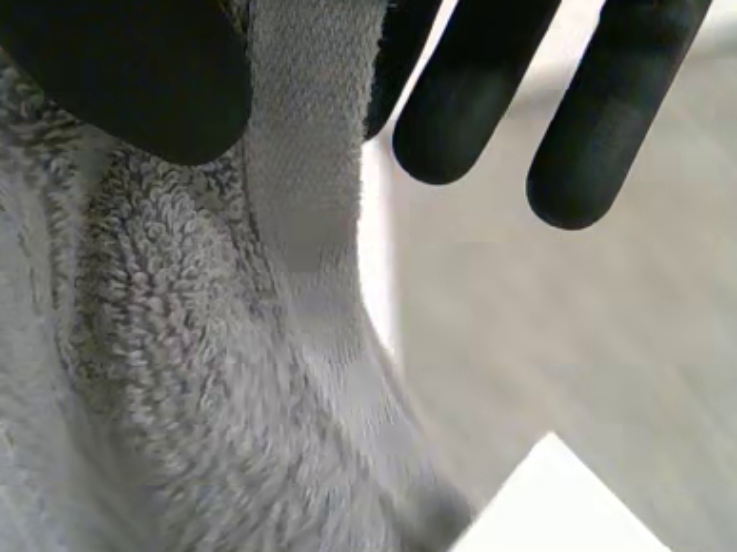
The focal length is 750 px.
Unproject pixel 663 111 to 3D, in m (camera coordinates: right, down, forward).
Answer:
(0.315, -0.176, 0.797)

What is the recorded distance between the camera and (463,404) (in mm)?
703

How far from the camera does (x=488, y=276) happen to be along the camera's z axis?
2.504 ft

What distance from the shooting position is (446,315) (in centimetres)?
75.6

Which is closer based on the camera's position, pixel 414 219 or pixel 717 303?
pixel 717 303

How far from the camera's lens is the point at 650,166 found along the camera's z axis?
76.5 centimetres

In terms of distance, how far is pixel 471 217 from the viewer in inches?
31.86

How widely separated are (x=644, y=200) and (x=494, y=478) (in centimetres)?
31.0

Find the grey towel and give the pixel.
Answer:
(84, 404)

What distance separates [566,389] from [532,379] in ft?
0.104

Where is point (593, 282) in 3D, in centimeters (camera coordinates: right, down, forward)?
(21.2, 0.5, 71.9)

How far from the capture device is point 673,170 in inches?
29.65

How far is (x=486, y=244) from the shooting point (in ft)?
2.577

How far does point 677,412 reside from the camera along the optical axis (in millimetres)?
634

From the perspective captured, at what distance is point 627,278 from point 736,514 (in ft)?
0.718

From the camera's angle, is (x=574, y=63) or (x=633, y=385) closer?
(x=633, y=385)

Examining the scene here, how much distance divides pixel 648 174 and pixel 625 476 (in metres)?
0.307
